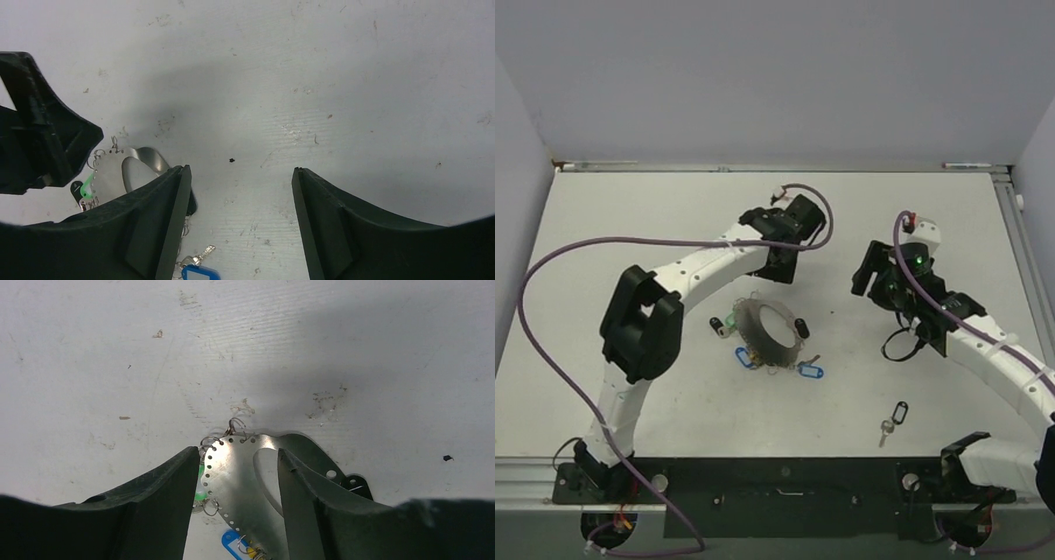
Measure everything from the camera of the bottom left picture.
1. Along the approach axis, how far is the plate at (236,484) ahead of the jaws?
0.029m
